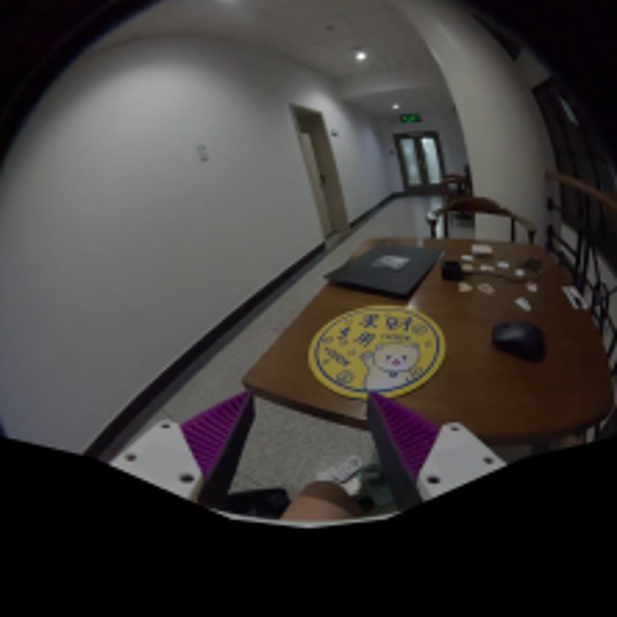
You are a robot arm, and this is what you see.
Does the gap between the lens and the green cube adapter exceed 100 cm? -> No green cube adapter visible
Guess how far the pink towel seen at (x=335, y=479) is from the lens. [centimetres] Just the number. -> No pink towel in view
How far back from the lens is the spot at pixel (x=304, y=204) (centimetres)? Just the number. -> 277
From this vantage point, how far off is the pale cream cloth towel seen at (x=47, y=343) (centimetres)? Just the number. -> No pale cream cloth towel visible
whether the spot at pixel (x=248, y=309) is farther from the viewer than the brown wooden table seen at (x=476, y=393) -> Yes
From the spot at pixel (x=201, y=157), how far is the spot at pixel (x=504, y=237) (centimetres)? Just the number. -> 243
